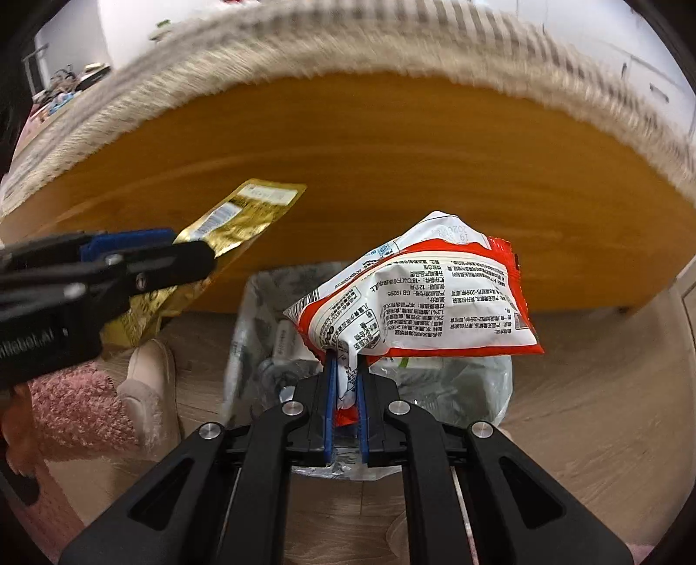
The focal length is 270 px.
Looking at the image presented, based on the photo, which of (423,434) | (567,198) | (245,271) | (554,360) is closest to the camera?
(423,434)

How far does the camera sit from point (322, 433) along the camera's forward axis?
0.066 m

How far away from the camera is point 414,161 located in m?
0.173

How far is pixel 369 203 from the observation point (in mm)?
211

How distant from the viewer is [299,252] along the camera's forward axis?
271 mm

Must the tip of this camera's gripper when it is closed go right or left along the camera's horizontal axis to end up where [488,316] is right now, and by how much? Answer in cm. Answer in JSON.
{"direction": "right", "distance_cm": 5.6}

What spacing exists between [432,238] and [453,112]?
98 millimetres

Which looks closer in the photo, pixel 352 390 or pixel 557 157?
pixel 352 390

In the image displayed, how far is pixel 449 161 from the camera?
0.169 metres

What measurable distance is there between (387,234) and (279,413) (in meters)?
0.201

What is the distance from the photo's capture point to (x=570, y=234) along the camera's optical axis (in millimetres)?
212

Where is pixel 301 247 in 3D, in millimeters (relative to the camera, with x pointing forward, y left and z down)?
(263, 44, -41)

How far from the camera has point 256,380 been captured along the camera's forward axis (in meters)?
0.262

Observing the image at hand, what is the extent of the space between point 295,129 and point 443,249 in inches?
4.96

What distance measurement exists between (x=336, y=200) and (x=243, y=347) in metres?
0.168

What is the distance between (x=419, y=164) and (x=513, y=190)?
87 mm

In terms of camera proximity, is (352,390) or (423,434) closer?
(423,434)

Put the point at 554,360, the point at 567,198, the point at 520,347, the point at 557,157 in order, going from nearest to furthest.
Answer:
the point at 520,347 < the point at 557,157 < the point at 567,198 < the point at 554,360

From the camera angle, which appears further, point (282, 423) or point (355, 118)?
point (355, 118)

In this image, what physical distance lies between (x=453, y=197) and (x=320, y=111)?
123 millimetres

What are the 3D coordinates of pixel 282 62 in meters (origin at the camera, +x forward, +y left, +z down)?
(0.111, 0.037, -0.132)

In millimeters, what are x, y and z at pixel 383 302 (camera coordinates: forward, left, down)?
(103, -14, 6)

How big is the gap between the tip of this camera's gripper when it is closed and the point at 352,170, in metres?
0.135

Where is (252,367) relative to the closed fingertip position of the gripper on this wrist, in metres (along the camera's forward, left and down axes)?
(0.130, 0.098, 0.046)

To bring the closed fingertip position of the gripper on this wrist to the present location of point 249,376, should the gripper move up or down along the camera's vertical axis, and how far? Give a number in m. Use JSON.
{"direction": "down", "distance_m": 0.054}

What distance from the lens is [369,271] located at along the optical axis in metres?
0.108

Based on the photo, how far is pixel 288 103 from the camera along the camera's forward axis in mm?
138
